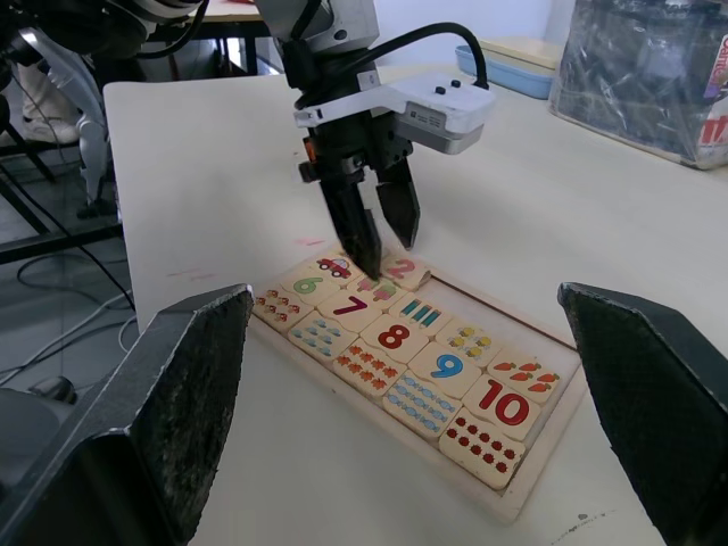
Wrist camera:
real length of the puzzle board @ x=471, y=383 - 20cm.
range the puzzle board @ x=471, y=383 to the tile @ x=471, y=440 - 4cm.
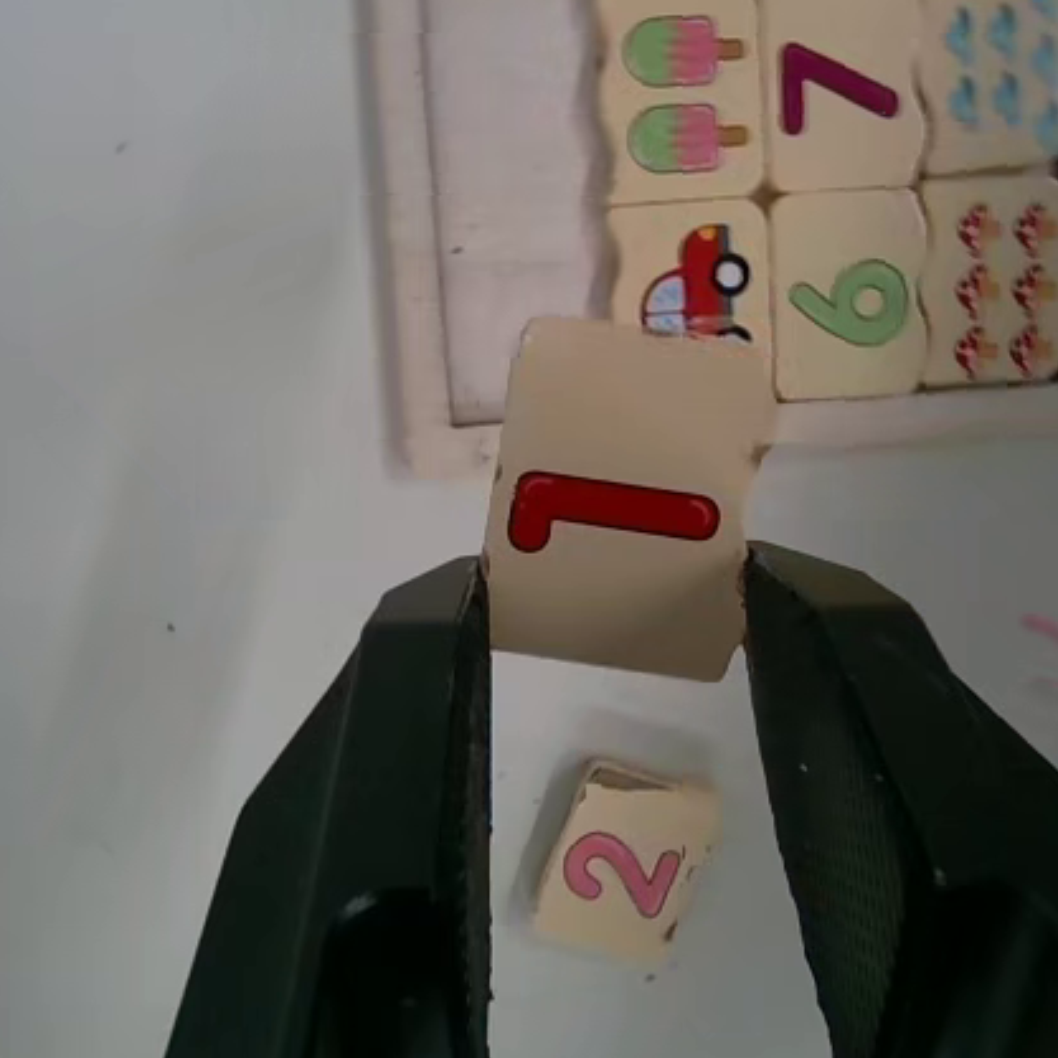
range the tile @ x=851, y=249 to the puzzle board @ x=483, y=8 - 7cm.
